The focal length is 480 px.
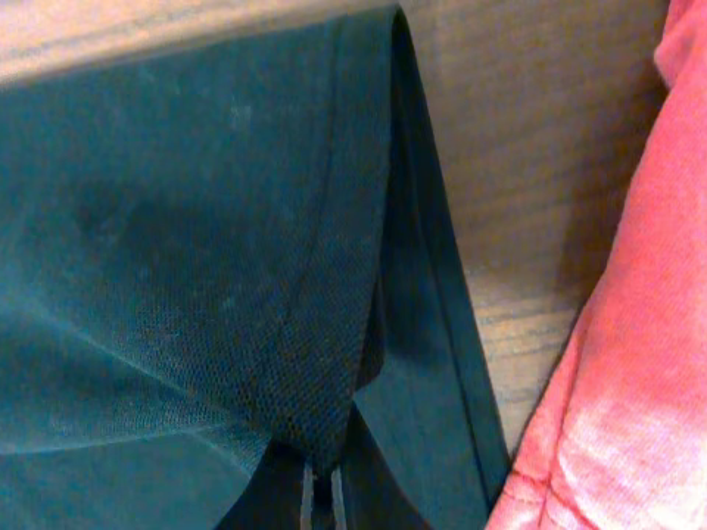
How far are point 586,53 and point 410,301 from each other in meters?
0.084

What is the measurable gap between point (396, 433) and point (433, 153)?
8.6 cm

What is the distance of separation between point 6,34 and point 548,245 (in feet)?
0.659

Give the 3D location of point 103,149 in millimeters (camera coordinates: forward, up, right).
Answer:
(162, 41, -88)

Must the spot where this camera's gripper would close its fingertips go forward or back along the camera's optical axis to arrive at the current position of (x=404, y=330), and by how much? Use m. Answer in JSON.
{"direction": "forward", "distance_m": 0.053}

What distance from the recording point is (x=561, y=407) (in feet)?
0.439

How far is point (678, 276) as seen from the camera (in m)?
0.112

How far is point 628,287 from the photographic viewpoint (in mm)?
118

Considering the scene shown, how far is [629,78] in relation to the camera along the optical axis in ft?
0.437

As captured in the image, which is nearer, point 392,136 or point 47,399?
point 392,136

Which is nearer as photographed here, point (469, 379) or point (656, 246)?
point (656, 246)

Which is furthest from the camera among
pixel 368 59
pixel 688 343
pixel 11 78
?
pixel 11 78

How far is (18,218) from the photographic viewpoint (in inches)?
6.54

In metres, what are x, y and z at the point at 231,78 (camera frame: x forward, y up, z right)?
(0.151, 0.060, -0.039)

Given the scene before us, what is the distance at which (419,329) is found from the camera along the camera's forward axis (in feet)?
0.481

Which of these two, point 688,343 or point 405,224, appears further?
point 405,224

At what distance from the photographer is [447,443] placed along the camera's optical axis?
14.8 cm

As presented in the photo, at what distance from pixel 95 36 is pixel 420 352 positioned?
0.154m

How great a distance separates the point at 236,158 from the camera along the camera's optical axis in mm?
151

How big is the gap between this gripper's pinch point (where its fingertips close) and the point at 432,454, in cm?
6.6

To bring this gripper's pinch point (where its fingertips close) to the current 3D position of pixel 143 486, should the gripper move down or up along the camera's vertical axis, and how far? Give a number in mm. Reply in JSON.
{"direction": "down", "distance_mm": 47}

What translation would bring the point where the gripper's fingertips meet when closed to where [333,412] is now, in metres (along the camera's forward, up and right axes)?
(-0.012, 0.009, 0.003)

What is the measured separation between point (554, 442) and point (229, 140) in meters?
0.130

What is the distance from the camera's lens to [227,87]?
15.1 cm

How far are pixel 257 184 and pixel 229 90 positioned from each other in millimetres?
33

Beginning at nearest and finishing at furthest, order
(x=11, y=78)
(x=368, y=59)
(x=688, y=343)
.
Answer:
(x=688, y=343)
(x=368, y=59)
(x=11, y=78)

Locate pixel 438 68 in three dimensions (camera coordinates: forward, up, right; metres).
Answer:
(0.141, 0.058, 0.025)
